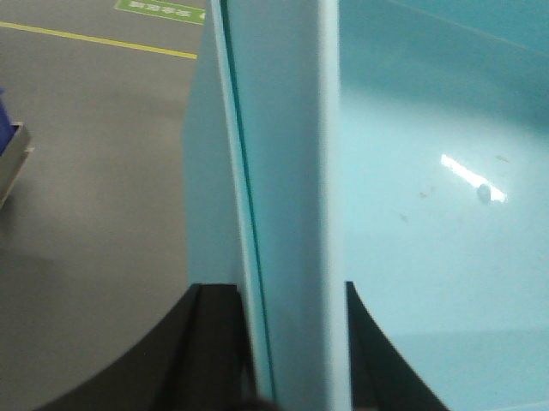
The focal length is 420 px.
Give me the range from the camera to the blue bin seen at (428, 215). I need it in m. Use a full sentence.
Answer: Relative to the camera, the blue bin seen at (428, 215) sits at a depth of 0.206 m.
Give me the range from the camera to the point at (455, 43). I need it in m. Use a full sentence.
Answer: Relative to the camera, the point at (455, 43) sits at a depth of 0.240 m.
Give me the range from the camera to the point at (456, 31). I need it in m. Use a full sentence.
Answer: Relative to the camera, the point at (456, 31) sits at a depth of 0.241 m.
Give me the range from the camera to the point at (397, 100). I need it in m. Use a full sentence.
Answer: Relative to the camera, the point at (397, 100) sits at a depth of 0.218 m.
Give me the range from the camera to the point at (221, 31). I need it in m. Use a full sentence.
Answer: Relative to the camera, the point at (221, 31) sits at a depth of 0.136 m.
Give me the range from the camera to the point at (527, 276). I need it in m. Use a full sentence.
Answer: Relative to the camera, the point at (527, 276) sits at a depth of 0.222 m.
